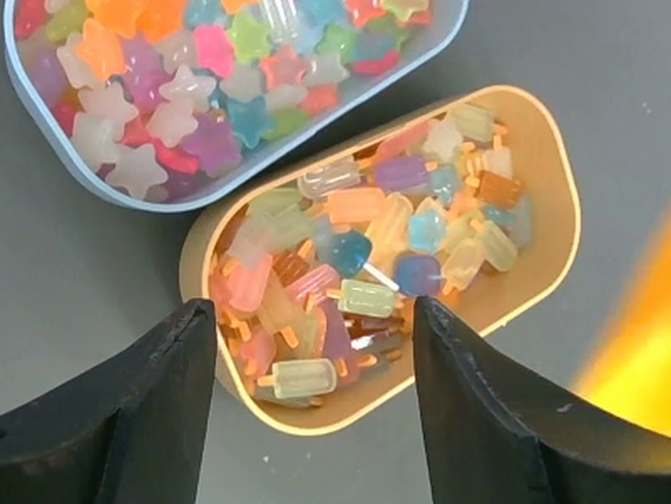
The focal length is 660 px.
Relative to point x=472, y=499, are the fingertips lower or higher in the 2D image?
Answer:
Higher
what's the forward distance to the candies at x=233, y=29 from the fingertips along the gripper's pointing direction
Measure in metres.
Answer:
0.152 m
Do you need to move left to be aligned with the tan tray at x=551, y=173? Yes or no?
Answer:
No
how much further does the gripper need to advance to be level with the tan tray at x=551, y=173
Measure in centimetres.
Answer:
14.7 cm
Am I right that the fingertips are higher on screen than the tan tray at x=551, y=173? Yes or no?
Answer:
No
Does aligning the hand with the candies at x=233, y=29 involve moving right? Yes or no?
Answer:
No
